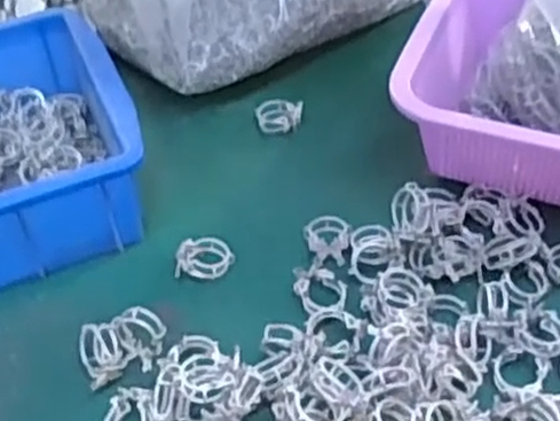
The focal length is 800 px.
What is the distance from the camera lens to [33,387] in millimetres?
414

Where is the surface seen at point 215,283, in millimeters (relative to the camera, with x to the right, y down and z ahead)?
(-36, 42, 453)

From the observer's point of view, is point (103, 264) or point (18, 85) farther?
point (18, 85)

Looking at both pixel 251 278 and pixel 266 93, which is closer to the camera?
pixel 251 278

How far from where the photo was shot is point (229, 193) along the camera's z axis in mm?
507

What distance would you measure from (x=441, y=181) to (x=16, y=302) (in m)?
0.27

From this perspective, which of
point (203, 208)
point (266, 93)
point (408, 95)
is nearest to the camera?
point (408, 95)

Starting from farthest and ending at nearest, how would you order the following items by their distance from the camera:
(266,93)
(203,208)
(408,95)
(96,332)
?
(266,93) → (203,208) → (408,95) → (96,332)

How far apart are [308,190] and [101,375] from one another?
0.565 feet

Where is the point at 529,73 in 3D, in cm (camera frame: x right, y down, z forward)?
(14.8, -8.1, 47.0)

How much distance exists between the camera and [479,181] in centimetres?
48.3

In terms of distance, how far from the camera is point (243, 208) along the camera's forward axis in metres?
0.49

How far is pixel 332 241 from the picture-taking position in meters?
0.46

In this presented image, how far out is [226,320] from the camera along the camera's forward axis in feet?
1.43

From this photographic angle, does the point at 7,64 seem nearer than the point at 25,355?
No

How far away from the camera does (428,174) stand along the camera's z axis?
19.72 inches

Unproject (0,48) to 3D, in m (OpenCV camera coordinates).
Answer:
(-0.190, -0.110, 0.536)

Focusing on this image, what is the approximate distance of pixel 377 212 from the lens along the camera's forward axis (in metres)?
0.47

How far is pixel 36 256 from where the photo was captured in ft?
1.48

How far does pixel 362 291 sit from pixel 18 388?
0.615 ft

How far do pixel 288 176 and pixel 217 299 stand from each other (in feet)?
0.35

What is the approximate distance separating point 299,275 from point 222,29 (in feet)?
0.66

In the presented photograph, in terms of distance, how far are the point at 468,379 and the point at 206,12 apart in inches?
12.32
